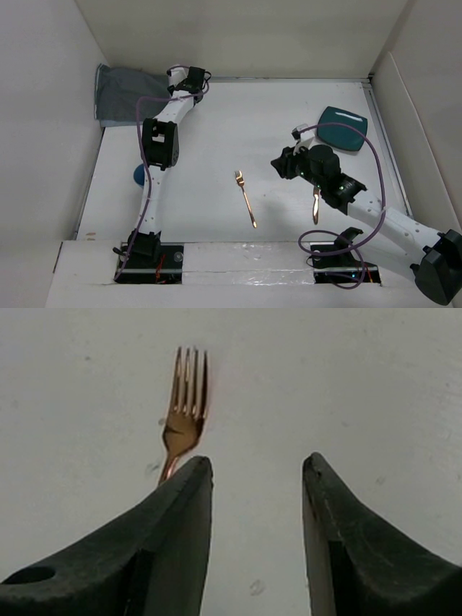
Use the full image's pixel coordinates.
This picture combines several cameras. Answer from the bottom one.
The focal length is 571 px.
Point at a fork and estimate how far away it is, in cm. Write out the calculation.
Location: (186, 410)
Edge pixels: (178, 461), (197, 350)
Size in the image = √((197 - 178)² + (461 - 350)²) = 113 px
True size ≈ 6.5 cm
Distance = focal length × true size / size in the image = 571 × 6.5 / 113 = 32.8 cm
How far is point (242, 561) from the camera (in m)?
0.295
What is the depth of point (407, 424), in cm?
29.0
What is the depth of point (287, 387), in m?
0.314
